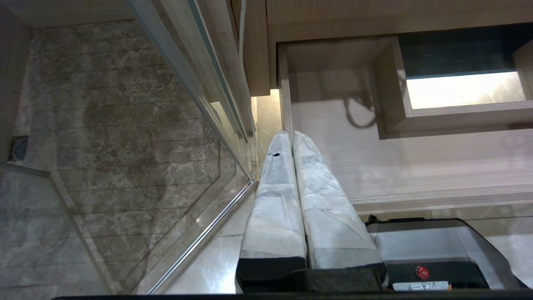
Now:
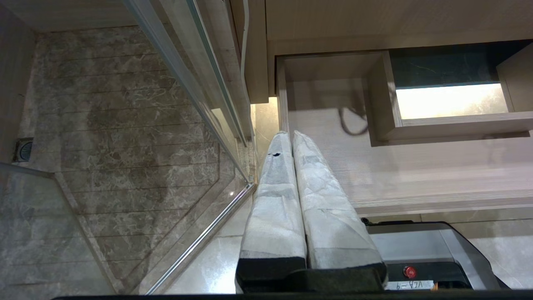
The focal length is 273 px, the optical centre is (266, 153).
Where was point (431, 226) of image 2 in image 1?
[444, 223]
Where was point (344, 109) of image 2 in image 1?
[350, 100]
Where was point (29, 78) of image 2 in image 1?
[24, 75]
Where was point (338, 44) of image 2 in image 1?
[344, 28]
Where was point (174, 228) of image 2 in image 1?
[174, 228]
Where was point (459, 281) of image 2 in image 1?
[475, 281]
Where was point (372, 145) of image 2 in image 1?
[380, 138]
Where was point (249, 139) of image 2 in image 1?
[250, 134]
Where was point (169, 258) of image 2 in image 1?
[168, 259]
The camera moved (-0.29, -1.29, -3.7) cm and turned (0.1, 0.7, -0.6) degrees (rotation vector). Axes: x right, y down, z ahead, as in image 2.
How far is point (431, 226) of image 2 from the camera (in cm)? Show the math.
Same point in image 1: (444, 223)
Lens distortion: small
With the camera's turn undone = (444, 223) rotated by (-0.1, -0.7, 0.6) degrees = (439, 225)
Shift in x = 439 − 431 = 8 px, too small to triangulate
Depth by eye ≈ 67.7 cm
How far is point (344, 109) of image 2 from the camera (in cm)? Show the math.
Same point in image 1: (350, 100)
Lens distortion: small
With the camera's turn undone = (350, 100) rotated by (-0.1, -0.7, 0.6) degrees = (347, 102)
Shift in y = 102 − 109 = -7 px, too small to triangulate
Depth by eye ≈ 73.2 cm
